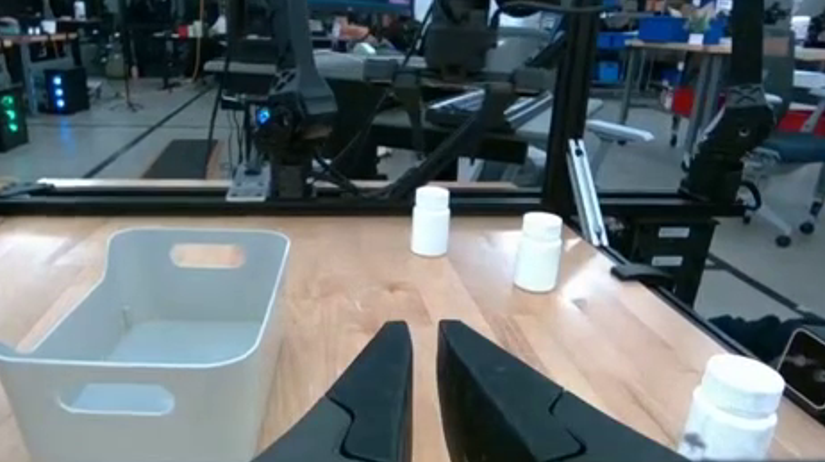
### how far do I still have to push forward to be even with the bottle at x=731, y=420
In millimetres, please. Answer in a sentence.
Depth-wise, along the approach, the bottle at x=731, y=420 lies in front of the fingers by 145 millimetres.

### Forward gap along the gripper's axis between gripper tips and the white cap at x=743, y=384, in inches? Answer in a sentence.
Only counting the approach direction, the white cap at x=743, y=384 is forward of the fingertip plane by 5.8 inches.

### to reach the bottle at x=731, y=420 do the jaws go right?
yes

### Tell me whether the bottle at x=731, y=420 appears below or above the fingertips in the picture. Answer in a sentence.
The bottle at x=731, y=420 appears below the fingertips in the picture.

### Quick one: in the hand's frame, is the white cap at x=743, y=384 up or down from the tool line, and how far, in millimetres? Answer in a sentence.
The up/down move of the end effector in its own frame that lines it up with the white cap at x=743, y=384 is 110 millimetres down.

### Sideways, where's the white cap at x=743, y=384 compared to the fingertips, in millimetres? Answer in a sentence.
The side-to-side move that centers the gripper on the white cap at x=743, y=384 is 178 millimetres to the right.

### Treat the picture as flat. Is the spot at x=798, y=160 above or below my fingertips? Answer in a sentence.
The spot at x=798, y=160 appears above the fingertips in the picture.

